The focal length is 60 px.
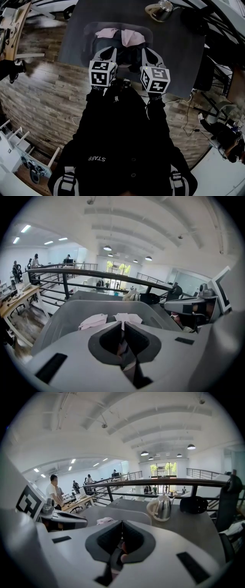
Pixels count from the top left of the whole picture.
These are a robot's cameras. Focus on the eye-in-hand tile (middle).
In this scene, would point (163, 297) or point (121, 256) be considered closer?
point (163, 297)

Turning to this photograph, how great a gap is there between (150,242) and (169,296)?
4.652 metres

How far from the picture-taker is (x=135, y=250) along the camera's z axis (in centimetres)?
500.7

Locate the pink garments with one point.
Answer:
(93, 320)

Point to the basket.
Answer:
(57, 318)

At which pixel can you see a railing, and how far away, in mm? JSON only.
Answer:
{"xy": [95, 272], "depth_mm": 713}

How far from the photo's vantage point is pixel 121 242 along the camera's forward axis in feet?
13.799

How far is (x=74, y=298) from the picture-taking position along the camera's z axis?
50.5cm

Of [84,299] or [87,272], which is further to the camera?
[87,272]

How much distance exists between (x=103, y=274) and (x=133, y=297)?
0.506 meters

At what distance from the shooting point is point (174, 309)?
10.5 cm

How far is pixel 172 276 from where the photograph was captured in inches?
166.24

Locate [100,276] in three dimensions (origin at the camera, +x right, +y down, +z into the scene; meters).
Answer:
(-0.321, -0.223, 0.748)

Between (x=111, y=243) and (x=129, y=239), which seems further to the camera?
(x=111, y=243)

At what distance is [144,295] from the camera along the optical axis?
0.880 metres

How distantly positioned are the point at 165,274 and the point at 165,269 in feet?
1.453

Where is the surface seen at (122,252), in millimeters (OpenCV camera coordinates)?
(-90, -4536, 5663)

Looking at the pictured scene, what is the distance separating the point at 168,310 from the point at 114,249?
282.21 inches

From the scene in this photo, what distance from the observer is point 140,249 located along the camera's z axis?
182.69 inches

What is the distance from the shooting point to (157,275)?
4.662 metres
